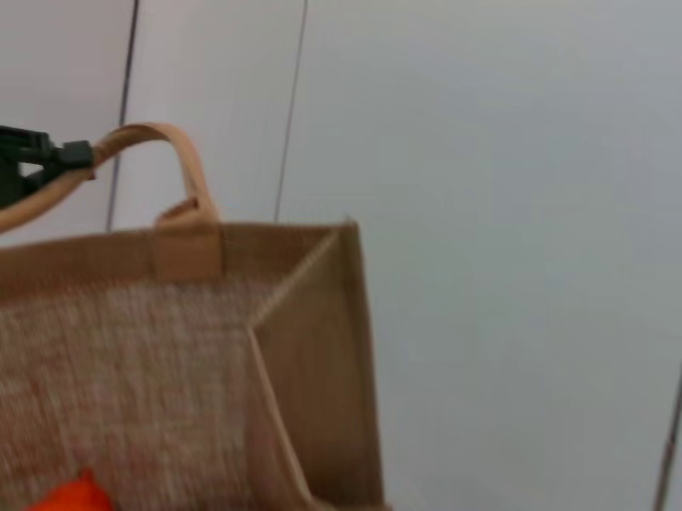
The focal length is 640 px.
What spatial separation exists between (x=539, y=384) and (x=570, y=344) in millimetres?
35

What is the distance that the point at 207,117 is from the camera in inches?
28.92

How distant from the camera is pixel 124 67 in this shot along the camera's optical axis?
0.893 meters

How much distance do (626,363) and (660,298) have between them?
0.042 meters

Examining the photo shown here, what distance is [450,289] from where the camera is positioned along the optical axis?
18.22 inches

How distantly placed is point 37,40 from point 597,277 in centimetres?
74.9

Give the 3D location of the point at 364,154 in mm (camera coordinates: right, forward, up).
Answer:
(14, 532, 84)

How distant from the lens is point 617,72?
0.372 m

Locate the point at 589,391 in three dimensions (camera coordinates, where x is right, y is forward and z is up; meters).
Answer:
(0.143, 0.385, -0.080)

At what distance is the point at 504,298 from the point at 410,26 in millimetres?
216

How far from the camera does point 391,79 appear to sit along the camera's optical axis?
1.660 feet

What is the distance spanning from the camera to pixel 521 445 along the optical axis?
42.0 centimetres

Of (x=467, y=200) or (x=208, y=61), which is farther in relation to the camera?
(x=208, y=61)

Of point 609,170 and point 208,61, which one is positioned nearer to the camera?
point 609,170

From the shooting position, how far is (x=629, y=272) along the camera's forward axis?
364 millimetres

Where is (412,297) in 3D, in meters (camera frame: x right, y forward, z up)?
(0.049, 0.492, -0.031)

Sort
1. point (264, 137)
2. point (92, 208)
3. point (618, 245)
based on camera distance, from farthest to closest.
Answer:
point (92, 208) → point (264, 137) → point (618, 245)

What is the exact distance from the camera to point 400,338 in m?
0.502

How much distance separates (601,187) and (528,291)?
0.079m

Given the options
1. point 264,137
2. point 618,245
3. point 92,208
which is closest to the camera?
point 618,245

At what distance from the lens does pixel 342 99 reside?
0.553 metres

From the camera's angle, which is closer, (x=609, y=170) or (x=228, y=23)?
(x=609, y=170)
